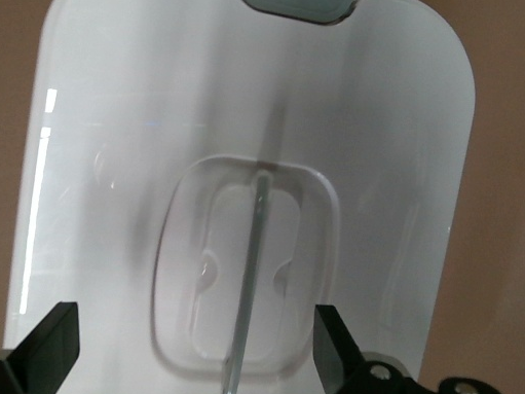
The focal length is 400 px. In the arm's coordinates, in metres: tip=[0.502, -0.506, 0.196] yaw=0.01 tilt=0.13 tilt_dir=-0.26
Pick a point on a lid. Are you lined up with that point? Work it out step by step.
Lid: pixel (148, 65)
Spot straight below the gripper: (191, 265)
Error right in the picture ≈ -0.018 m
Error up in the picture ≈ 0.106 m
Picture right, in the arm's axes = (cos(yaw), sin(yaw)) = (cos(0.01), sin(0.01)) = (1.000, 0.010)
Picture up, in the arm's axes = (-sin(yaw), cos(yaw)) = (-0.010, 1.000)
Move = error right × picture right + error up × picture up = -0.018 × (1.000, 0.010) + 0.106 × (-0.010, 1.000) = (-0.019, 0.106) m
Target = tip + move = (0.502, -0.506) + (-0.019, 0.106) = (0.483, -0.400) m
Length of the move = √((-0.019)² + 0.106²) = 0.108 m
Lined up (within 0.02 m)? 0.108 ≥ 0.02, so no
